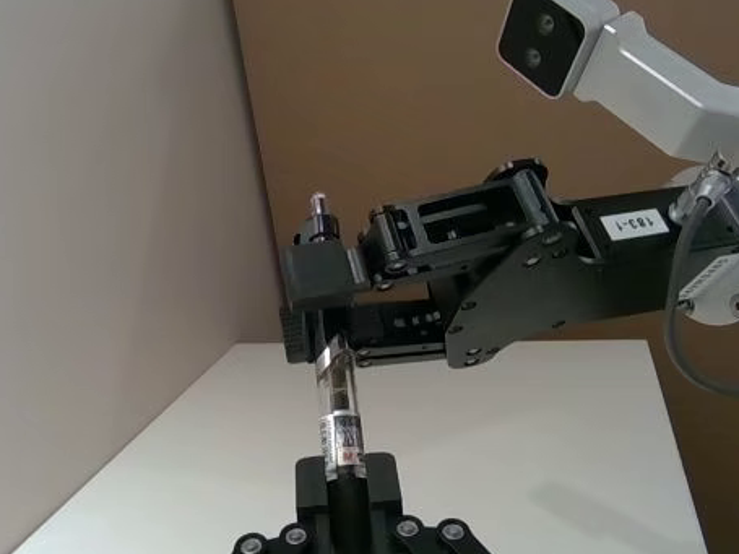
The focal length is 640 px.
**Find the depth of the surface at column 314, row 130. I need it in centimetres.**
Somewhere near 85.9 centimeters.

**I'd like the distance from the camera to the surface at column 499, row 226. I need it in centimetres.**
Its depth is about 18.1 centimeters.

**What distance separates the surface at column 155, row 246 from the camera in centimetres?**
About 70.1 centimeters from the camera.

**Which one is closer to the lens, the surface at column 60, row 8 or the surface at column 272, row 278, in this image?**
Should be the surface at column 60, row 8.

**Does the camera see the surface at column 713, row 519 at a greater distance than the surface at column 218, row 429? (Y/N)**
Y

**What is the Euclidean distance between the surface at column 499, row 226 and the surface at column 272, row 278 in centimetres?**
roughly 82.0 centimeters

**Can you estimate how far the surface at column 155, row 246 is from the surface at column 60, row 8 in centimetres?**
I'd say 25.8 centimeters.

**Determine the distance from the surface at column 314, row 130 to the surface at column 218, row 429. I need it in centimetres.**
The distance is about 41.7 centimeters.

